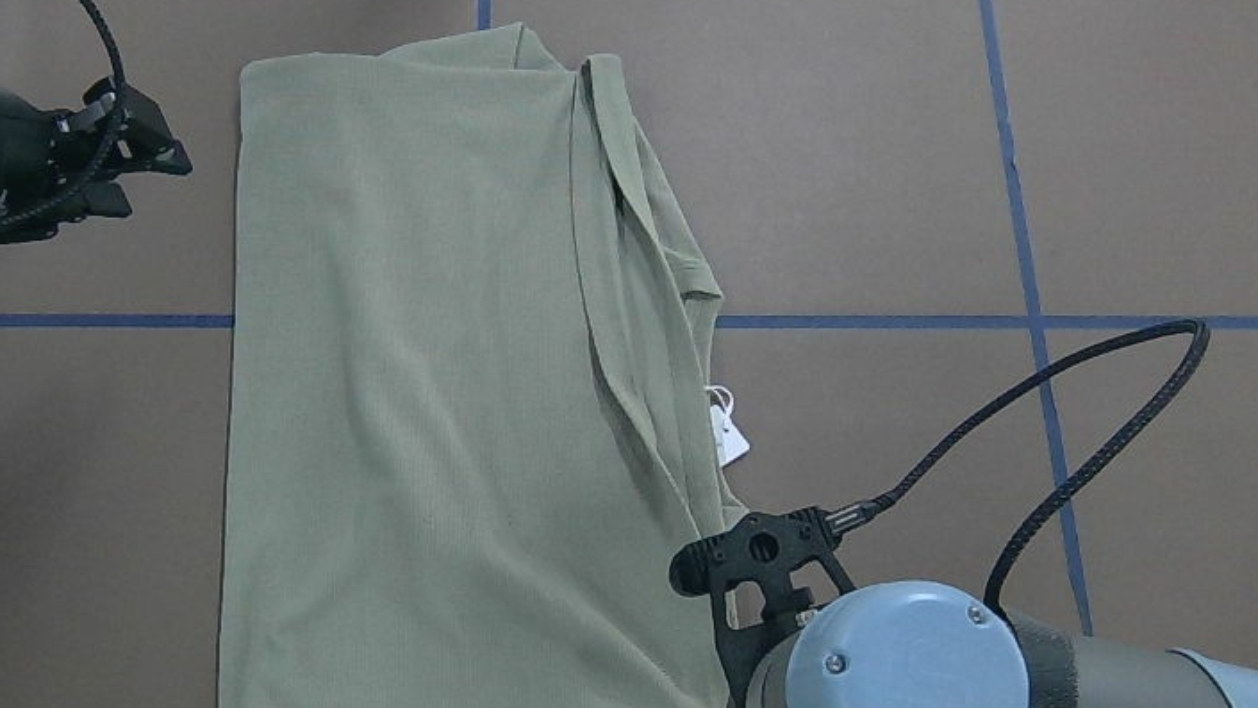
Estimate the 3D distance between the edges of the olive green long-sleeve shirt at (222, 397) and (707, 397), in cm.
33.7
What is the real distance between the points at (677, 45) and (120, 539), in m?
0.567
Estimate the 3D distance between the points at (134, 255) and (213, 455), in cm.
17.3
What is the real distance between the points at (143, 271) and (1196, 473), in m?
0.755
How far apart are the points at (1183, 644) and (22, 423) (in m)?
0.796
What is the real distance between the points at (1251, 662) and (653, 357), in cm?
44.1
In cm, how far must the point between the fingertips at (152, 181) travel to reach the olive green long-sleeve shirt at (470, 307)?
23.4
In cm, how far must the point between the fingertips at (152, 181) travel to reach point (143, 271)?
14.5
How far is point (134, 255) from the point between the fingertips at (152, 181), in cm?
15.3
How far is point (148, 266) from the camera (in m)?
0.908
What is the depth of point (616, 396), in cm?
86.2
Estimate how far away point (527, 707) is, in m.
0.785
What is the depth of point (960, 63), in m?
0.982
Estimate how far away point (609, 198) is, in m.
0.929
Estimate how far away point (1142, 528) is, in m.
0.850
